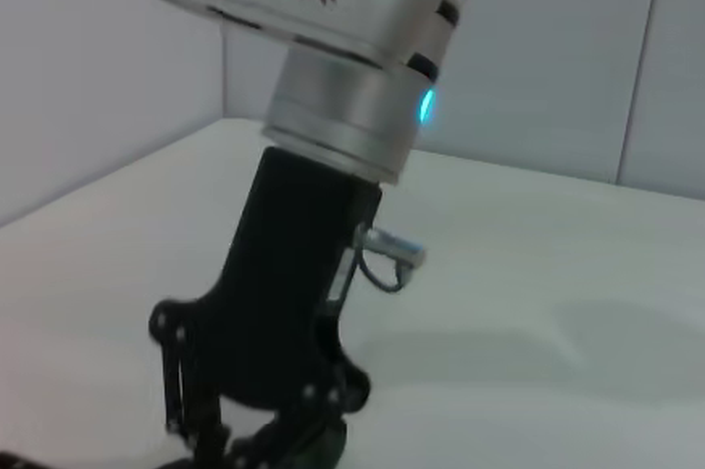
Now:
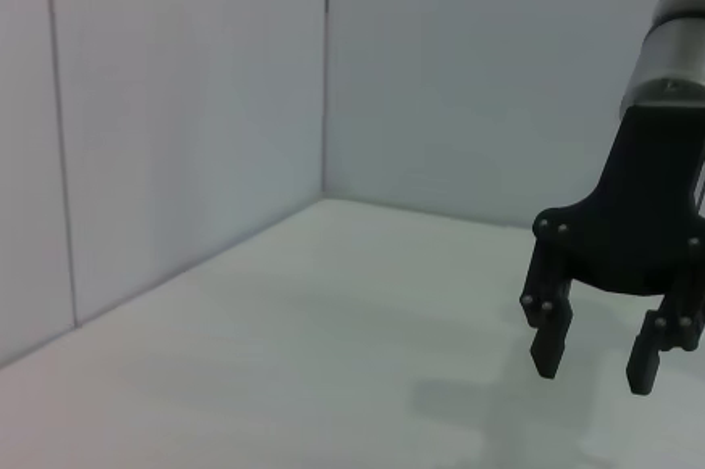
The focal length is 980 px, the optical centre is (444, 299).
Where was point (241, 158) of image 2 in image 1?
[129, 73]
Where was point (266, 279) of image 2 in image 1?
[157, 203]
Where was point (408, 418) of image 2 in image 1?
hidden
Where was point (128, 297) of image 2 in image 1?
[3, 221]
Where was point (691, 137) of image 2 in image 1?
moved
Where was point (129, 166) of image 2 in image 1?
out of view
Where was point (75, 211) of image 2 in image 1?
out of view
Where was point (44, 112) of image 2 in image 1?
out of view
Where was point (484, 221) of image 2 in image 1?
hidden
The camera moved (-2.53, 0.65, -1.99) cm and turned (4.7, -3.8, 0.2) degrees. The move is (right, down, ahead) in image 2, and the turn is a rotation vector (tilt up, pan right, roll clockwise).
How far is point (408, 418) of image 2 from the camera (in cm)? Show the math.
Same point in image 1: hidden, so can't triangulate
Depth by eye: about 59.2 cm
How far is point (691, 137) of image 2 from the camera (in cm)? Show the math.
Same point in image 1: it moved, so can't triangulate
Depth by eye: about 45.4 cm
